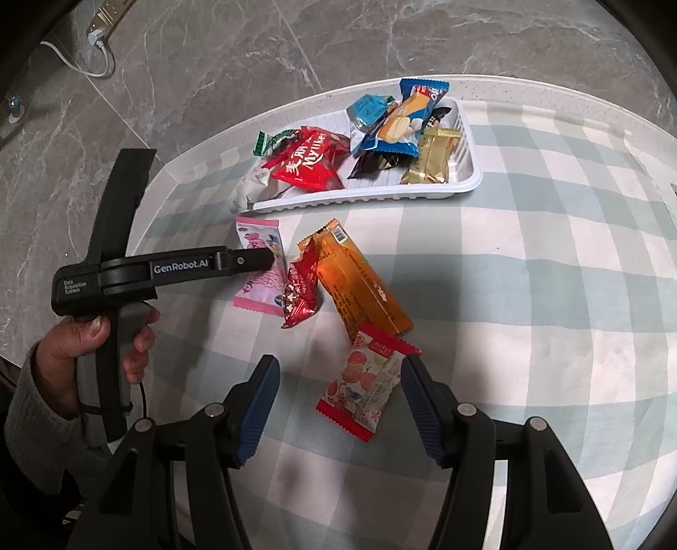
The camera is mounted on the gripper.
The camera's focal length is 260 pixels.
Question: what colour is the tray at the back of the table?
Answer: White

Question: What distance separates the small red candy packet at pixel 300,287 from the camera? Answer in cm.
Answer: Roughly 18.8cm from the viewpoint.

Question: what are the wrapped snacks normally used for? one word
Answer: Eating

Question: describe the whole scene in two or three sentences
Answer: A table with a checked cloth holds a tray of assorted wrapped snacks, with several more packets lying loose in front of it. A hand on the left holds a black gripper device over the loose packets, and another gripper's jaws reach in from the bottom edge. A grey marble-look tiled floor is visible behind the table.

Question: What is the distance between the camera and the orange packet at pixel 359,283? Answer in cm.
Answer: Around 18.9cm.

Question: Camera-to-red-and-white fruit packet at pixel 367,382 range? Answer in cm.
Answer: Approximately 14.8cm.

